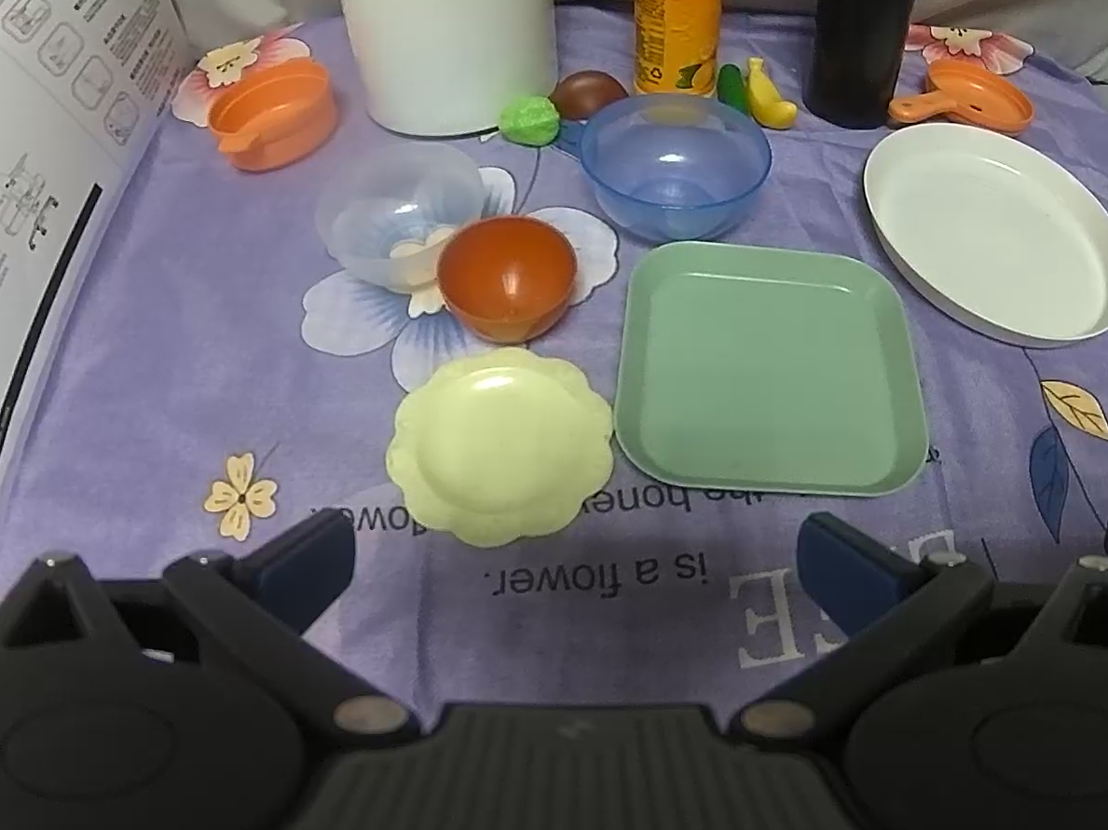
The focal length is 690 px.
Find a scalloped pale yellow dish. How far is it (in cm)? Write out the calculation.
Pixel: (500, 446)
Endpoints: (387, 472), (611, 422)
Size in the image = √((611 - 387)² + (472 - 422)²) = 230 px
Physical size ≈ 9.8 cm
Distance from the camera = focal length · physical size / size in the image = 690 · 9.8 / 230 = 29.4 cm
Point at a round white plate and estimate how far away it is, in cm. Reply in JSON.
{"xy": [992, 231], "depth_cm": 36.7}
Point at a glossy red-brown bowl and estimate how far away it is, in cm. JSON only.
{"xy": [506, 273], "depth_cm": 33.7}
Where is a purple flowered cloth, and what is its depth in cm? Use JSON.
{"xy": [211, 319], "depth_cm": 35.1}
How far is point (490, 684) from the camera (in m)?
0.234
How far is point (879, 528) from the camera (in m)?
0.263
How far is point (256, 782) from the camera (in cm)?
4.7
